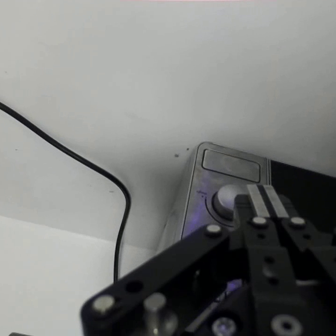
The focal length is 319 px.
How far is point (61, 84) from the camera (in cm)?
31.5
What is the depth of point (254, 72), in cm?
28.0
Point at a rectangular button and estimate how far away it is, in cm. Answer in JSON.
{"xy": [232, 166], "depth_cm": 31.6}
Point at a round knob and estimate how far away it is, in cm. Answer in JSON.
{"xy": [226, 199], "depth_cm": 27.5}
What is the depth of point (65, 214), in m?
0.507
